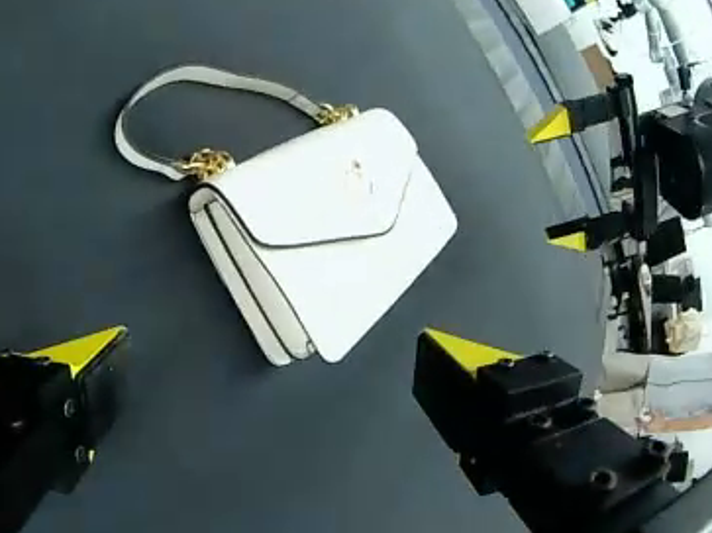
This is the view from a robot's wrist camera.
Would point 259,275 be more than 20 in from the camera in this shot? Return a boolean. false
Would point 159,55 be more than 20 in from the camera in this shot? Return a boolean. false
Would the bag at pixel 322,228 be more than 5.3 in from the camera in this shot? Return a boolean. true
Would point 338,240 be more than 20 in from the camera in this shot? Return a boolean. false
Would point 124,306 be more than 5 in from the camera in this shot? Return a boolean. true
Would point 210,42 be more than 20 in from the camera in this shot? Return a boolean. false
